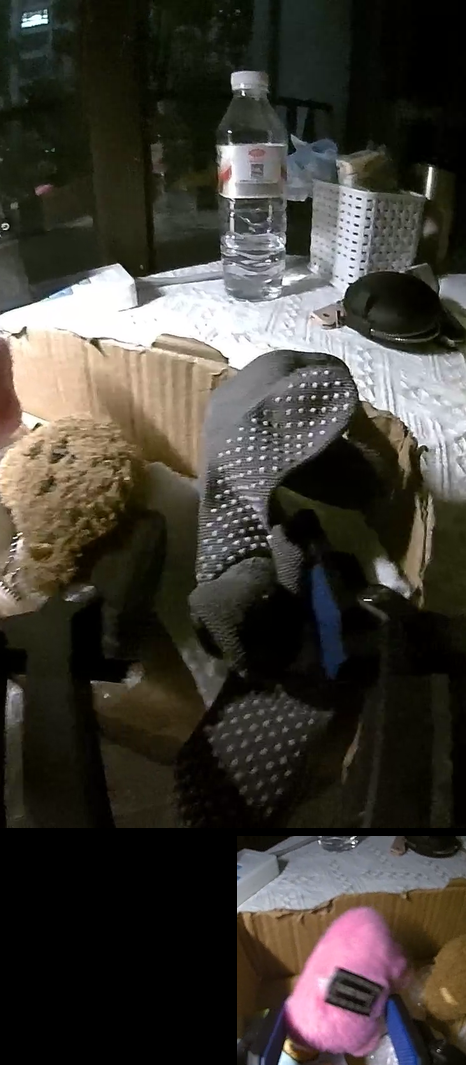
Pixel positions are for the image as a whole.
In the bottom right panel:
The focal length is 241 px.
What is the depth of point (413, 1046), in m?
0.077
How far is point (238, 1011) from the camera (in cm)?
12.3
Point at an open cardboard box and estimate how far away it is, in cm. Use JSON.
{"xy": [259, 953], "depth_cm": 16.2}
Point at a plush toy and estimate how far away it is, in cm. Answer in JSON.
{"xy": [349, 985], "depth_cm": 10.4}
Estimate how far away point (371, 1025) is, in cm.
10.6
